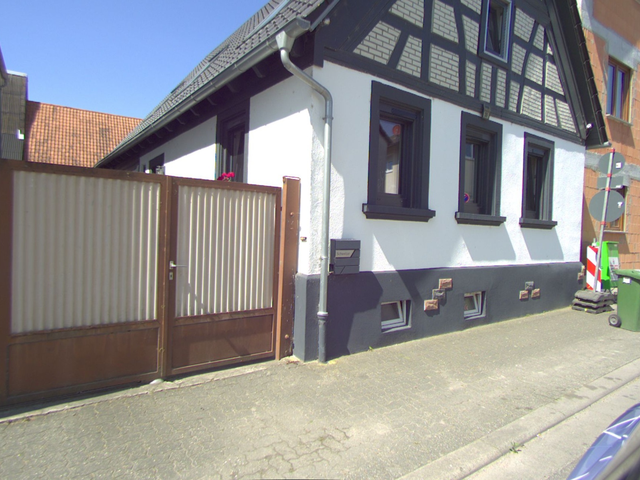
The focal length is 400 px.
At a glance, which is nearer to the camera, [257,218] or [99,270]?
[99,270]

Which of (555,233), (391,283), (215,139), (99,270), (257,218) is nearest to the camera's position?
(99,270)

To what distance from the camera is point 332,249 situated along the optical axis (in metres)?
4.47

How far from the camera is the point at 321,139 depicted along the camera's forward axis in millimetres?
4403

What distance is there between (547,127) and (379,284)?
15.9ft

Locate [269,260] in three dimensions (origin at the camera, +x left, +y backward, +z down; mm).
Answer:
(553, -4308, 212)

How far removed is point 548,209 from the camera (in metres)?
7.63

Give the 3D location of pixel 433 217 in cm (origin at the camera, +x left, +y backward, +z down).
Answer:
(-156, -559, -30)

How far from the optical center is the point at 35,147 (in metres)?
23.5

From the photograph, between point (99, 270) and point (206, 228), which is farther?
point (206, 228)

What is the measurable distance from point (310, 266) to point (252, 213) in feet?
2.74

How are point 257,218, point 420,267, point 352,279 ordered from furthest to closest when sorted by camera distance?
1. point 420,267
2. point 352,279
3. point 257,218

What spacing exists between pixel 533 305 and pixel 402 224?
3.54 meters

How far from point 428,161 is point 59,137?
27.2 metres

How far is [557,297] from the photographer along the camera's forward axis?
771cm

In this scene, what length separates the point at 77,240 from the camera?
124 inches

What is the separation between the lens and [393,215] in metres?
5.05

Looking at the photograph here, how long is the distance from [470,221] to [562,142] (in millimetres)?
3295

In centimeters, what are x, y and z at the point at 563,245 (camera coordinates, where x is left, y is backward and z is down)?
(-469, -796, 9)

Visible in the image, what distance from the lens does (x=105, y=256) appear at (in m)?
3.29

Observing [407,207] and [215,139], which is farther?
[215,139]

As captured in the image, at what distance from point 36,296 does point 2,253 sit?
1.28 ft

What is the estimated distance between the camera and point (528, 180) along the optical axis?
277 inches
